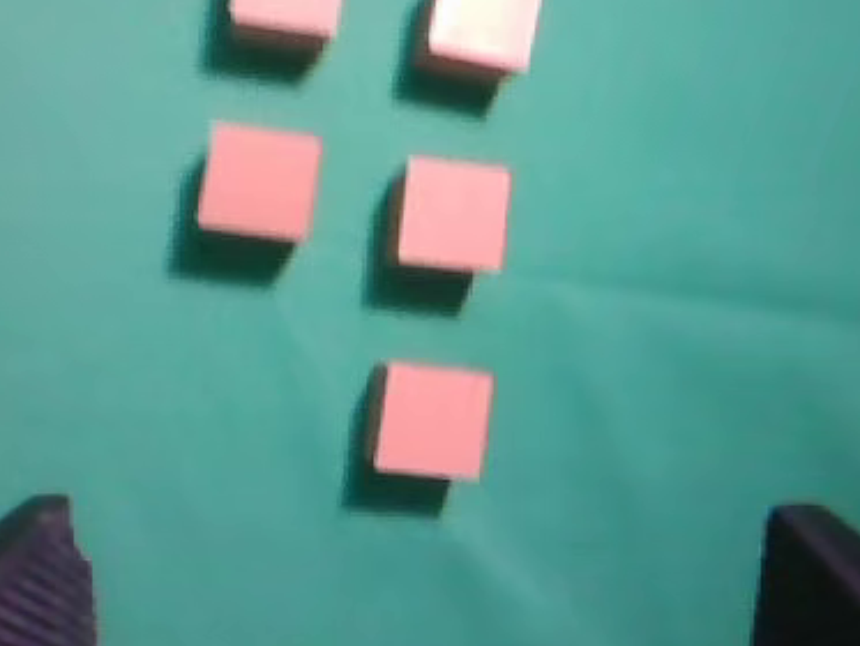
From the camera's view, is it untrue that the block @ (x=432, y=409) is not to the right of the cube @ (x=257, y=192)?
Answer: yes
If the block @ (x=432, y=409) and the cube @ (x=257, y=192) were accidentally swapped, on which side of the block @ (x=432, y=409) would the cube @ (x=257, y=192) then be, right or left?
Answer: right
If you index the photo as a matrix with rows counted from the top, does the cube @ (x=257, y=192) sit in a later row than the block @ (x=432, y=409)?
Answer: no
